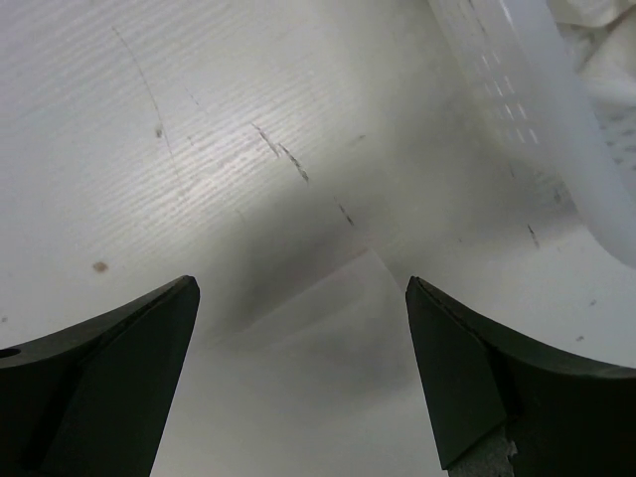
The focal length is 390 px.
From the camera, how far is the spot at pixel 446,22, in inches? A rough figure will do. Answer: 7in
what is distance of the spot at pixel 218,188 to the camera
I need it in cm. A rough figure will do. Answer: 19cm
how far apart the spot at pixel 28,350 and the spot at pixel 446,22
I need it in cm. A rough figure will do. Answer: 19cm
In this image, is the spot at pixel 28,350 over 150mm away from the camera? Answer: no
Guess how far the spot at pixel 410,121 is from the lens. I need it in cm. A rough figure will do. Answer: 20cm
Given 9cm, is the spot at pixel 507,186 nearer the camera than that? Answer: no
